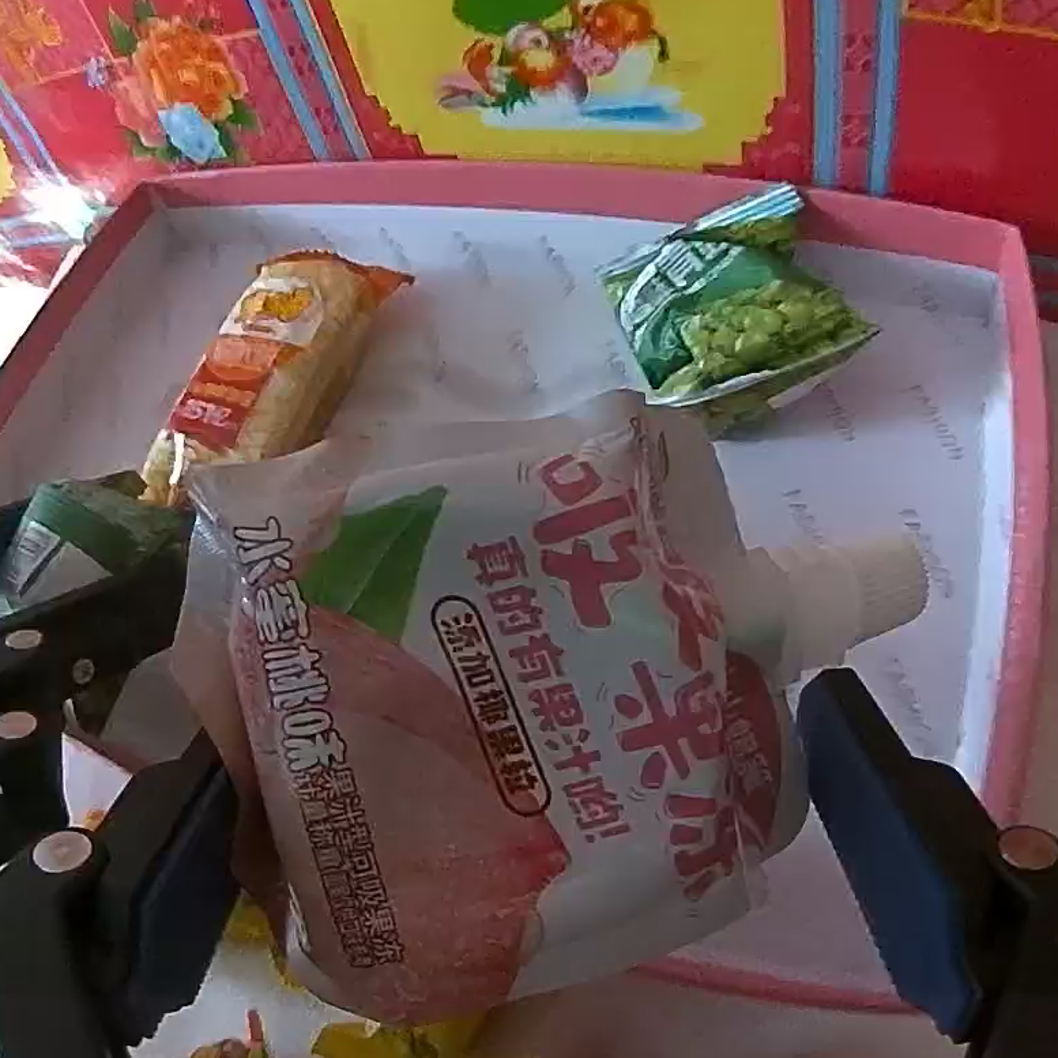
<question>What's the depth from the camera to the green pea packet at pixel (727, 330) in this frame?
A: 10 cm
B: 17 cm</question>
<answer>B: 17 cm</answer>
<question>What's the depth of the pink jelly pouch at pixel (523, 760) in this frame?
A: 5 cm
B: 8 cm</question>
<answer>B: 8 cm</answer>
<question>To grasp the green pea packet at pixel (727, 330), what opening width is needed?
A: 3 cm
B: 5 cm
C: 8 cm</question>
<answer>B: 5 cm</answer>
